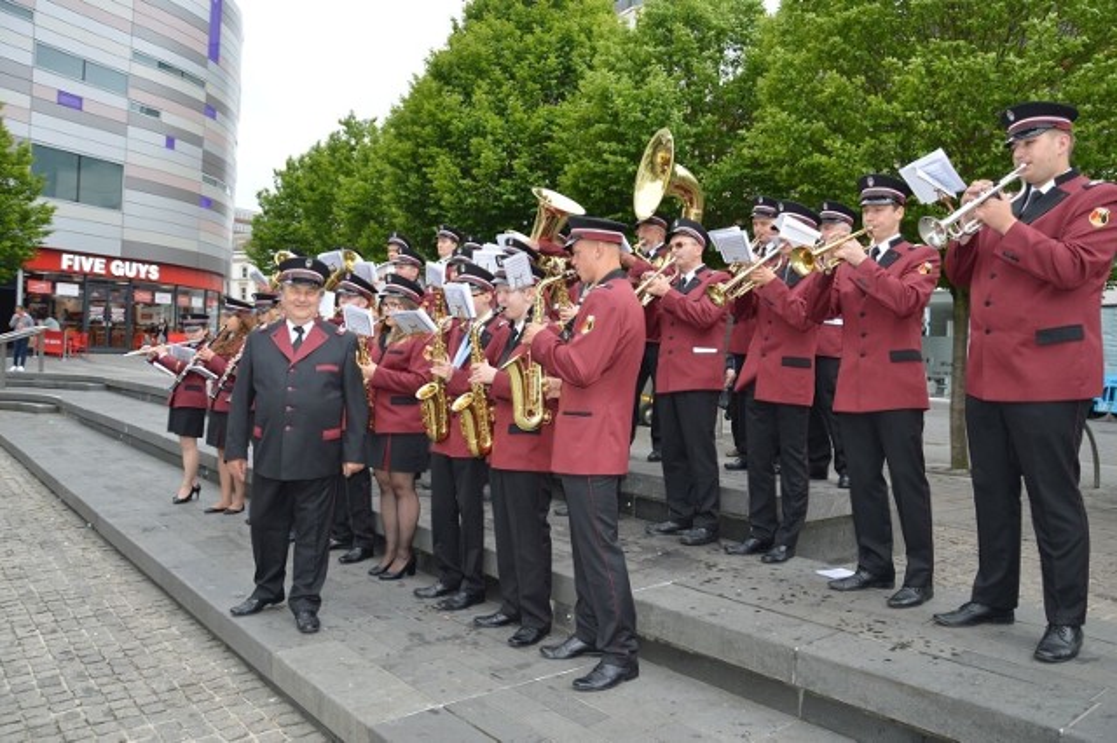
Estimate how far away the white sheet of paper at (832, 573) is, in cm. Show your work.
Endpoints: (816, 573), (854, 571)
Actual size ≈ 24.4 cm
Size in pixels = sqrt((854 - 816)^2 + (573 - 571)^2) = 38 px
Focal length ≈ 880 px
Distance = focal length * actual size / size in pixels = 880 * 24.4 / 38 = 565.1 cm
